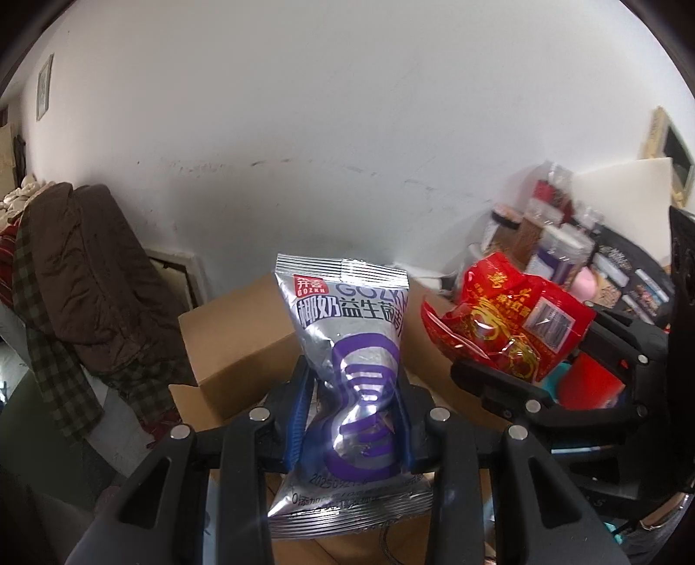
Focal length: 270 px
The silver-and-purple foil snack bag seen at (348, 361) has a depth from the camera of 0.083 metres.
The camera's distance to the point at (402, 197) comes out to 0.455 metres.
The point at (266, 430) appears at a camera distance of 0.071 metres.
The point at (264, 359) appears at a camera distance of 0.248 metres.
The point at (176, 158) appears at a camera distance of 0.500 metres.
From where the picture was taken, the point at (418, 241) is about 0.498 metres away.
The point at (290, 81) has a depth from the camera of 0.361 metres.
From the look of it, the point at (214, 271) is 0.692 metres from the camera.
